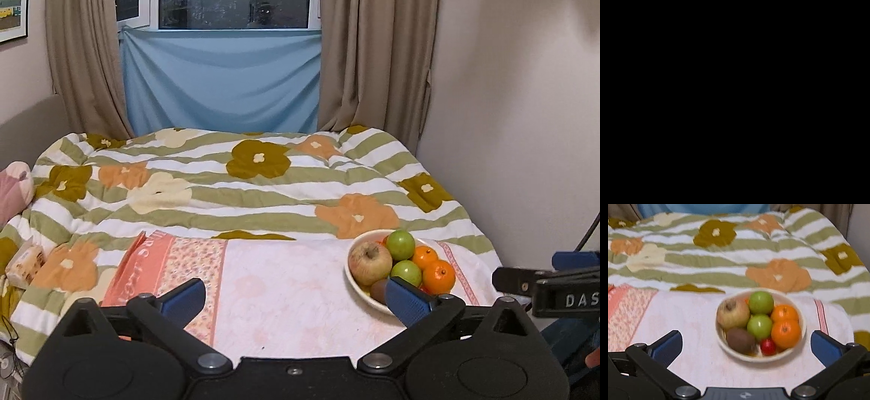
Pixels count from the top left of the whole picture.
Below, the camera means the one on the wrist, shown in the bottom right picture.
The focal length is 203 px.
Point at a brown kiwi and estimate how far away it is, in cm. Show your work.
Position in the image: (741, 340)
Edge pixels: (726, 332), (755, 350)
Apparent size = √((755 - 726)² + (350 - 332)²) = 34 px
True size ≈ 7.0 cm
Distance = focal length · true size / apparent size = 203 · 7.0 / 34 = 41.8 cm
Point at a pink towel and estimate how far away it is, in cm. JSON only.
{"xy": [687, 324], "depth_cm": 47.8}
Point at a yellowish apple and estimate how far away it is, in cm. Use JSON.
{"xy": [732, 313], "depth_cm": 41.6}
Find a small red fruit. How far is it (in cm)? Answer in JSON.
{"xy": [768, 347], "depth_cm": 38.9}
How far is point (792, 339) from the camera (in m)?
0.365
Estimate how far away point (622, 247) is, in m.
1.085
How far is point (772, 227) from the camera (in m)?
1.241
